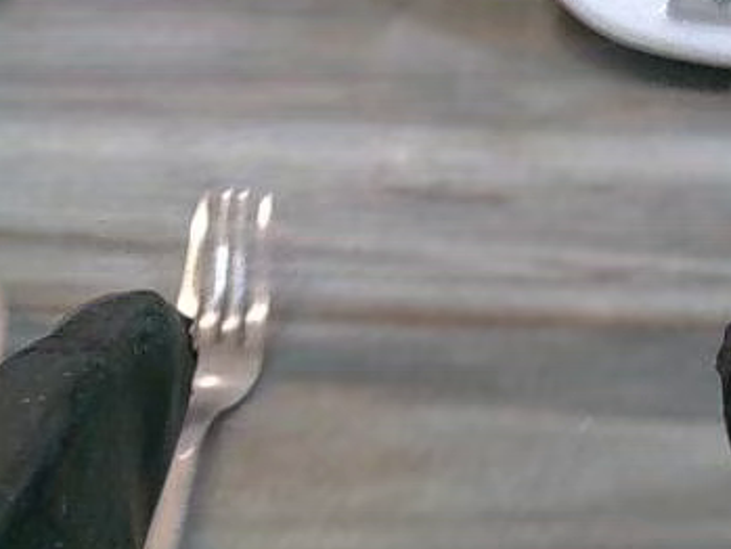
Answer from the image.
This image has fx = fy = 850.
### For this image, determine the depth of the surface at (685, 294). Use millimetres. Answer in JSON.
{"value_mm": 250}

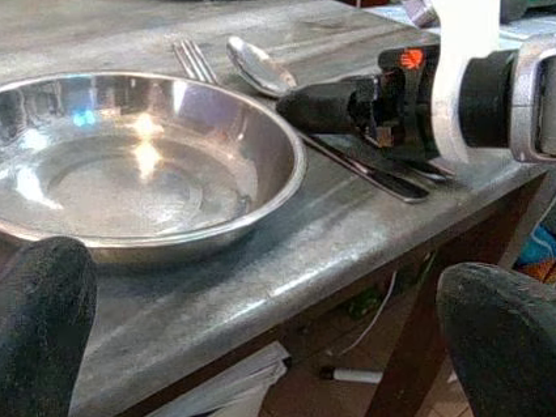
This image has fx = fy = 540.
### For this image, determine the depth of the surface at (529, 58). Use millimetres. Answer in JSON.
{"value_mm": 237}

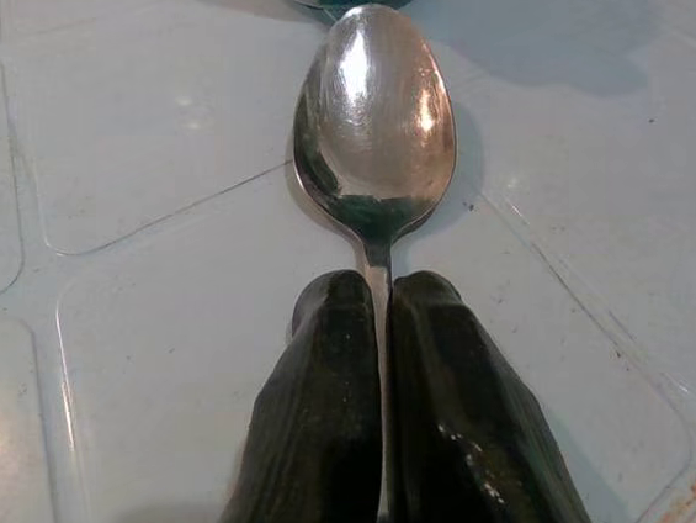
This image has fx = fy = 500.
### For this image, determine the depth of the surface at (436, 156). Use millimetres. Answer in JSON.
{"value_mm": 122}

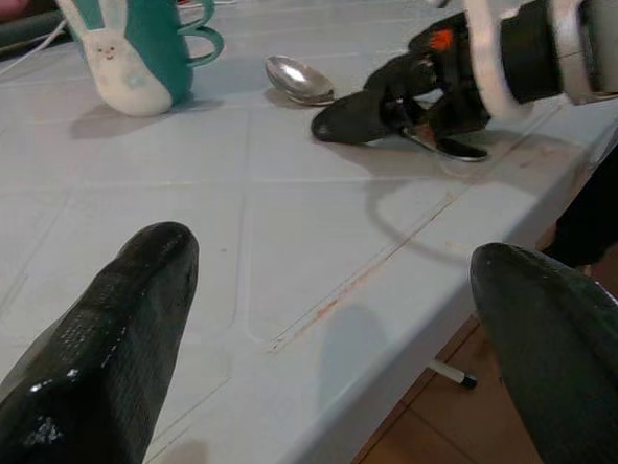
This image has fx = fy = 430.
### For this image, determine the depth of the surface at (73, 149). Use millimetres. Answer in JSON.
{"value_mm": 305}

